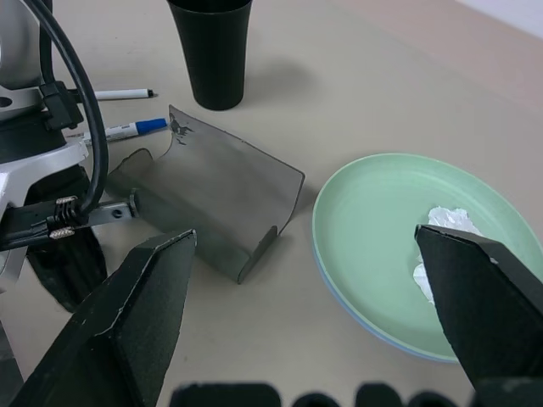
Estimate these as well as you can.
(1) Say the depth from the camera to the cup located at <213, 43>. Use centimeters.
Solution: ~29.1 cm
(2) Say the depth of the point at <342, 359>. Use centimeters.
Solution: ~22.7 cm
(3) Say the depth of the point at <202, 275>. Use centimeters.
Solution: ~25.2 cm
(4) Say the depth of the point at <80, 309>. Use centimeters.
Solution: ~6.4 cm
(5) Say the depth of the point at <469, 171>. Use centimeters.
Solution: ~33.7 cm
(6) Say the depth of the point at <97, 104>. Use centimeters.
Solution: ~14.6 cm
